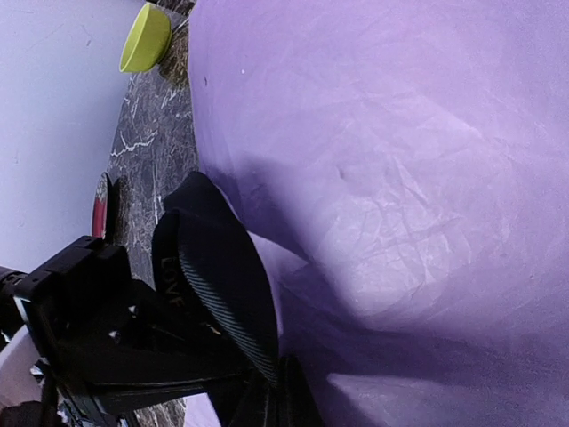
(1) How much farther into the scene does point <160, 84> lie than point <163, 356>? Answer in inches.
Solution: 10.0 inches
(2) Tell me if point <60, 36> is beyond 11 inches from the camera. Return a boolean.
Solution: true
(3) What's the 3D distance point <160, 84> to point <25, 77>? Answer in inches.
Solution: 14.7 inches
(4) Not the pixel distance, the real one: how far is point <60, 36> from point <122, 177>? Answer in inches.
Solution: 14.3 inches
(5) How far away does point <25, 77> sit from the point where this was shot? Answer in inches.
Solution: 17.0 inches
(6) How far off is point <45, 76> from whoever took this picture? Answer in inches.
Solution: 18.1 inches
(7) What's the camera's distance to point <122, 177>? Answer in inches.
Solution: 18.2 inches
